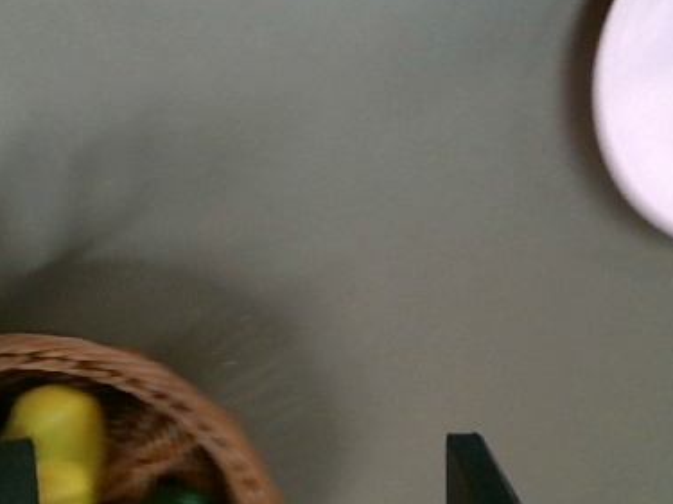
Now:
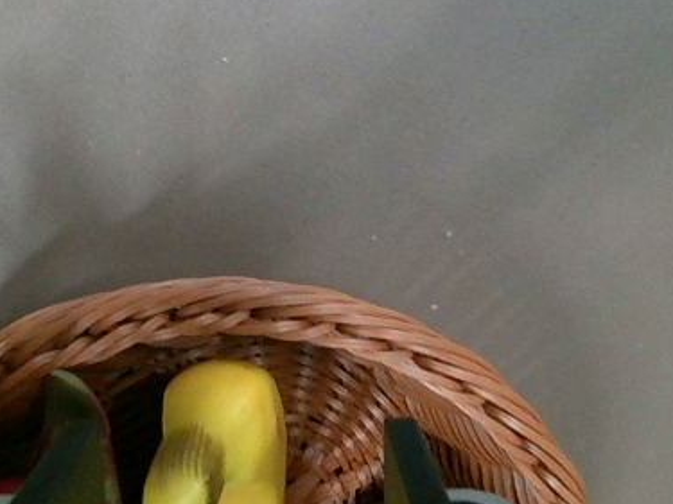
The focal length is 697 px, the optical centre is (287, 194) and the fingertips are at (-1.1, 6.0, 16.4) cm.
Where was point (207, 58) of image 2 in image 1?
[100, 179]
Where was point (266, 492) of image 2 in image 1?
[79, 468]
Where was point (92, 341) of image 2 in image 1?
out of view
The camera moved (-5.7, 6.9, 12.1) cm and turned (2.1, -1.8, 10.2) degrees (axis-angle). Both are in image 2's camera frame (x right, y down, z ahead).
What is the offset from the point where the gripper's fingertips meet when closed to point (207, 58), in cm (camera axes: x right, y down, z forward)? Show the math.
Match in image 1: (100, 179)
Lens distortion: small
Corrected for the turn = (100, 179) rotated by (-2.1, 1.8, -10.2) degrees = (126, 236)
Shift in y = 236 − 58 = 178 px
Pixels from centre = 236 − 194 = 42 px
Depth = (focal length × move down − pixels from centre × move ahead) ÷ shift = (697 × 6.9 − 42 × 12.1) ÷ 178 = (4809.3 − 508.2) ÷ 178 = 4301.1 ÷ 178 = 24.2 cm
Right of the camera = (x − centre x) × depth ÷ focal length = (207 − 287) × 24.2 ÷ 697 = -2.8 cm
Down from the camera = (y − centre y) × depth ÷ focal length = (58 − 194) × 24.2 ÷ 697 = -4.7 cm
Offset = (right, down, depth) − fingertips = (-2.8, -4.7, 24.2) − (-1.1, 6.0, 16.4) = (-1.7, -10.7, 7.8) cm
Would closing now pinch that exact spot? no
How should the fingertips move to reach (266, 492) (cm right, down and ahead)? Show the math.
Match in image 1: (79, 468)
Lens distortion: small
Corrected for the turn = (79, 468) rotated by (-2.1, 1.8, -10.2) degrees = (154, 527)
Shift in x = 154 − 266 = -112 px
Pixels from centre = 154 − 287 = -133 px
Depth = (focal length × move right − pixels from centre × move ahead) ÷ shift = (697 × (-5.7) − (-133) × 12.1) ÷ (-112) = (-3972.9 − (-1609.3)) ÷ (-112) = -2363.6 ÷ (-112) = 21.1 cm
Right of the camera = (x − centre x) × depth ÷ focal length = (266 − 287) × 21.1 ÷ 697 = -0.6 cm
Down from the camera = (y − centre y) × depth ÷ focal length = (492 − 194) × 21.1 ÷ 697 = 9.0 cm
Offset = (right, down, depth) − fingertips = (-0.6, 9.0, 21.1) − (-1.1, 6.0, 16.4) = (0.5, 3.0, 4.7) cm
Would closing now pinch that exact spot? no
